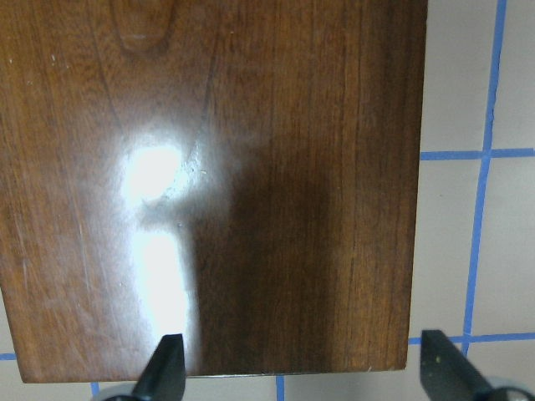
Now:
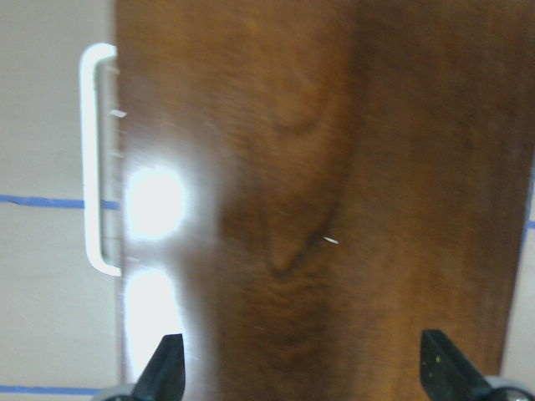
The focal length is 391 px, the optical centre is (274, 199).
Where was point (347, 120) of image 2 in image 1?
[199, 36]
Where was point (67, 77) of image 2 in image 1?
out of view
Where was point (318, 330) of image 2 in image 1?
[208, 267]
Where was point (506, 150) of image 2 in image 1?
[385, 54]
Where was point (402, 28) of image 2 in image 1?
out of view
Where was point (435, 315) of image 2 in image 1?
[331, 243]
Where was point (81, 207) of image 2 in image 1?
hidden
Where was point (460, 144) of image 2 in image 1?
[331, 51]
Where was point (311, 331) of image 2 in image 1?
[201, 268]
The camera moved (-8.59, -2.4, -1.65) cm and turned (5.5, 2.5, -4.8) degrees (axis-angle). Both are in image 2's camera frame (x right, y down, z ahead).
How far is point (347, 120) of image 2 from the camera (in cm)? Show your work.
In image 1: (199, 36)
Lens distortion: small
Corrected for the turn = (199, 36) rotated by (-5.5, -2.5, 4.8) degrees = (196, 71)
Parallax in x = 196 - 347 = -151 px
Pixels from centre = 196 - 274 = -78 px
Depth = (focal length · move right - pixels from centre · move ahead) / parallax = (391 · (-8.59) - (-78) · (-1.65)) / (-151) = (-3358.69 - 128.7) / (-151) = -3487.39 / (-151) = 23.1 cm
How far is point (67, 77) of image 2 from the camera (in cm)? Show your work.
In image 1: out of view, so can't triangulate
Depth by eye ≈ 41.9 cm
